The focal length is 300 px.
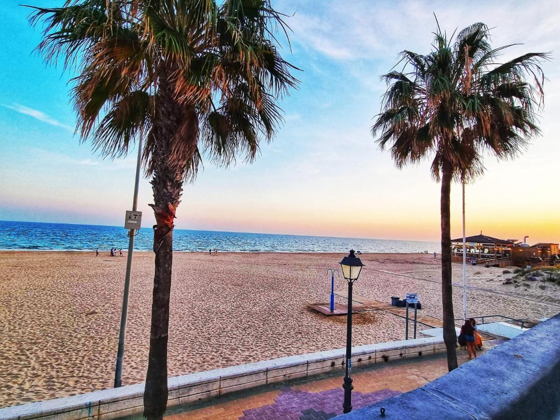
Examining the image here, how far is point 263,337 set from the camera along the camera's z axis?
9547 millimetres

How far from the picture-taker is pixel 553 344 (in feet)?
6.04

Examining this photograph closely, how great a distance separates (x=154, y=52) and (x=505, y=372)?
4.27m

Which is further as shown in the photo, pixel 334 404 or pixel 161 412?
pixel 334 404

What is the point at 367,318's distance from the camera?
1237 centimetres

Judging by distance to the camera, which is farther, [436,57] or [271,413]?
[436,57]

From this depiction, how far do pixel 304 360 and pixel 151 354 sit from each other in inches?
129

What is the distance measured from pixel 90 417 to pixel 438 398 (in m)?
5.19

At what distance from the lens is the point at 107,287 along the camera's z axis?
1653 cm

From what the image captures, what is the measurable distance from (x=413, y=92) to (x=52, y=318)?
1368 centimetres

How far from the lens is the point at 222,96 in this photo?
191 inches

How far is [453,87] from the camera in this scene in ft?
22.3

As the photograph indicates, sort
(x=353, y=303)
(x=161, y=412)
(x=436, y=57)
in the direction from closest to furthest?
(x=161, y=412), (x=436, y=57), (x=353, y=303)

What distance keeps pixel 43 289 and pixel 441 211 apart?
60.2 ft

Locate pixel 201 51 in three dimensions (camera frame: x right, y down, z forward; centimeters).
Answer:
(-113, -228, 426)

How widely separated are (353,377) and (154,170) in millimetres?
5723

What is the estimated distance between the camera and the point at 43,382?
621 cm

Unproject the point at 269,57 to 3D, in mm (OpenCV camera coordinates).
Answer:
(-158, -2290, 4465)

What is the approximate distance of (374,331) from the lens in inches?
417

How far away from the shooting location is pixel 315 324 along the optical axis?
439 inches

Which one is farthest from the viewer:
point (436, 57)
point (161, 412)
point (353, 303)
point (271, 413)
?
point (353, 303)

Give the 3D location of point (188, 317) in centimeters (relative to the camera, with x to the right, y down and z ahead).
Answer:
(-353, 416, 1148)

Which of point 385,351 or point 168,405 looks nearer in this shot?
point 168,405
